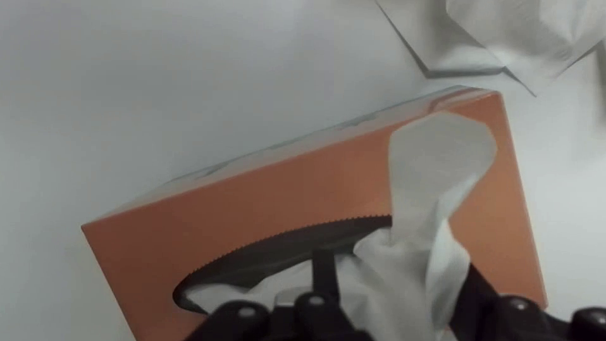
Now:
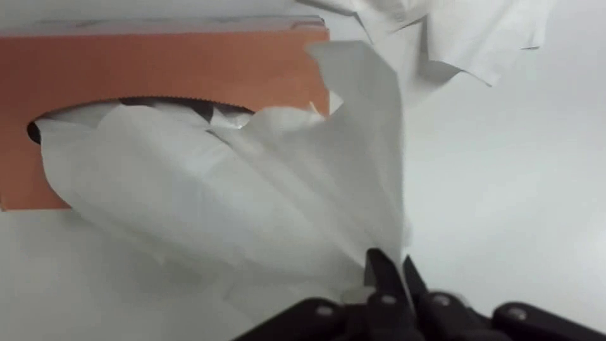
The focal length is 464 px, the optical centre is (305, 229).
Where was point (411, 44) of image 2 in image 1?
[588, 81]
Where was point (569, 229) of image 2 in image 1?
out of view
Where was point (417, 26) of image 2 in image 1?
[591, 57]
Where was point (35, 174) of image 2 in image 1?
out of view
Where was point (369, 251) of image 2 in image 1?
moved
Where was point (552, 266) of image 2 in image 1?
out of view
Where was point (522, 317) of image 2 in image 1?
on the gripper
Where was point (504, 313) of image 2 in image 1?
on the gripper
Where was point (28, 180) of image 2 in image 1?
out of view
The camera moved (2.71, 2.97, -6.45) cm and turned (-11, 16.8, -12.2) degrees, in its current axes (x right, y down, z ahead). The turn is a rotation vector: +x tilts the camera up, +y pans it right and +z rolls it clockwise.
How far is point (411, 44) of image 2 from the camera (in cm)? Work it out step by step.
Match in image 1: (588, 81)
Lens distortion: small
Without the rotation = (588, 81) rotated by (11, -16.8, 12.2) degrees = (469, 50)
Shift in x = 469 - 411 = 58 px
Pixels from centre = 469 - 305 = 164 px
Depth = (focal length * move right - pixels from centre * move ahead) / shift = (464 * 2.71 - 164 * (-6.45)) / 58 = (1257.44 - (-1057.8)) / 58 = 2315.24 / 58 = 39.9 cm
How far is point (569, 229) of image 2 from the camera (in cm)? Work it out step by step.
Match in image 1: out of view, so can't triangulate
Estimated depth ≈ 49.8 cm
